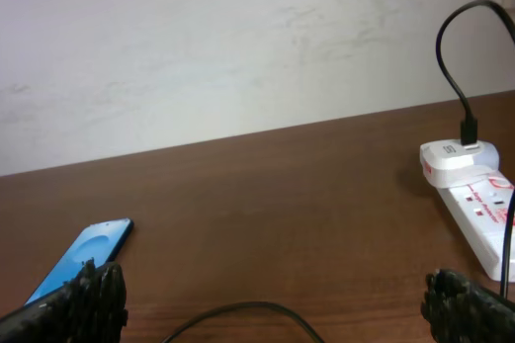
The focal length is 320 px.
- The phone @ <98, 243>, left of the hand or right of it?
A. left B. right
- A
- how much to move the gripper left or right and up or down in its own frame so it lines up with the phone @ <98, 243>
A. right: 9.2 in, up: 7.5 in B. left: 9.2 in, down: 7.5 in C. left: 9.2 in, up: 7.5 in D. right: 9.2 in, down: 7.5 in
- B
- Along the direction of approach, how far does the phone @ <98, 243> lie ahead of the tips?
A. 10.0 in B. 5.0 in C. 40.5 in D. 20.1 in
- A
